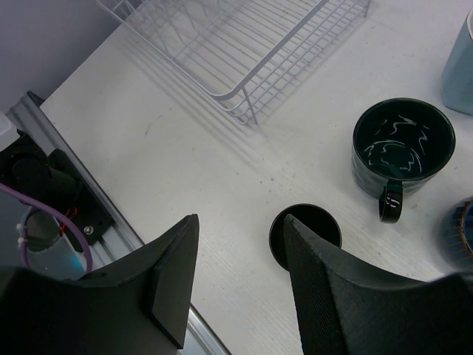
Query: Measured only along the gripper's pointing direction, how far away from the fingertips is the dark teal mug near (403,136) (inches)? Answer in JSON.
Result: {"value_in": 6.8}
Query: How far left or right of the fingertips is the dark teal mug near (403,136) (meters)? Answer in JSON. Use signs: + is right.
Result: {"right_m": 0.187}
